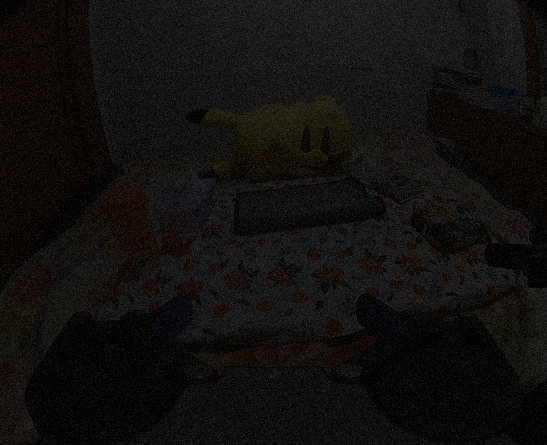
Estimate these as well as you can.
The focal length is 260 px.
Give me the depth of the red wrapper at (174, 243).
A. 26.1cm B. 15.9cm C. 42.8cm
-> C
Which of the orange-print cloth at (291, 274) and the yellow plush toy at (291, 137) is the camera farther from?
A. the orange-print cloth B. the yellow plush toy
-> B
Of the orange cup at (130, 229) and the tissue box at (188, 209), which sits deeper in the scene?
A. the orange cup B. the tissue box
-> B
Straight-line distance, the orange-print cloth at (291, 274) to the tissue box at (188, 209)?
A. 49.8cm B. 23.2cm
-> B
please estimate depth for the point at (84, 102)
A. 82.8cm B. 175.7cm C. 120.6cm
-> C
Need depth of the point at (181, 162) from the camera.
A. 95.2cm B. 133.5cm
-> A
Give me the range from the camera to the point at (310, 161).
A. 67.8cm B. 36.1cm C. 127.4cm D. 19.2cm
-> A
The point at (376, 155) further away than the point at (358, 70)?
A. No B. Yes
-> A
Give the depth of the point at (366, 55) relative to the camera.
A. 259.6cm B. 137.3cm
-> B
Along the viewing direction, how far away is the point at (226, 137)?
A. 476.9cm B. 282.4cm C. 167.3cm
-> C
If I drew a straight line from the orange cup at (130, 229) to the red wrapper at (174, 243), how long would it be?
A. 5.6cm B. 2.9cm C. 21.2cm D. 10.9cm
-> D
